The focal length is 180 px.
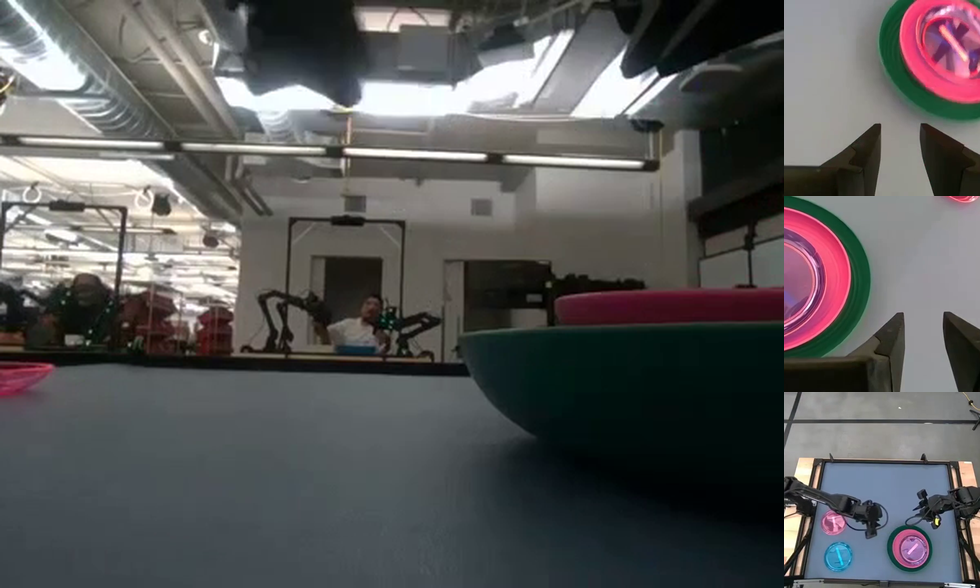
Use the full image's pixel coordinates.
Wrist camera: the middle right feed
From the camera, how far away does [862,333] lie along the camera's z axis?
11.96 inches

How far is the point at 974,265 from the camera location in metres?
0.41

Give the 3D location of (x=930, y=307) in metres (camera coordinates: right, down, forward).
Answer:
(0.096, 0.027, 0.350)

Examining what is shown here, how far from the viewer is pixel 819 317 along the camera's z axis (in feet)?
0.86

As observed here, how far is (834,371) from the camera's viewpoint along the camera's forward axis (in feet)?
0.12

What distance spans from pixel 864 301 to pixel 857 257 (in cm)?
7.6

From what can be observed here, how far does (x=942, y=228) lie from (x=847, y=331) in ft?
1.05

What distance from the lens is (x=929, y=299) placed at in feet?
1.16

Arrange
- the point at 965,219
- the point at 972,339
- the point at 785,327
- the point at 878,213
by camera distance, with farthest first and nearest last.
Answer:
the point at 965,219 → the point at 878,213 → the point at 785,327 → the point at 972,339

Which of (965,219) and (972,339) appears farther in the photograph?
(965,219)

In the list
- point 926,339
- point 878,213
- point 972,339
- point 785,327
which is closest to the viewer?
point 972,339

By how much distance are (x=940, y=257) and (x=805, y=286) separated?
0.27 meters

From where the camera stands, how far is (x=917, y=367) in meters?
0.31

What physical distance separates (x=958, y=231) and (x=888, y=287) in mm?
246

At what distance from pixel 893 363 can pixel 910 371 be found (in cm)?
26.4

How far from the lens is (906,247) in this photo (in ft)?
1.22

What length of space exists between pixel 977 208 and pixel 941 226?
0.16m

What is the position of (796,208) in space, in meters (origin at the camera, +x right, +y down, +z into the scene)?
(-0.129, -0.130, 0.290)

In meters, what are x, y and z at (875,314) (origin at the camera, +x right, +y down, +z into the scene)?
(-0.010, 0.037, 0.319)

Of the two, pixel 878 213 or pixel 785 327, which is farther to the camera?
pixel 878 213

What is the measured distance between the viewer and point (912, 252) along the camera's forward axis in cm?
37.3

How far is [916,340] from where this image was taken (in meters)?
0.33
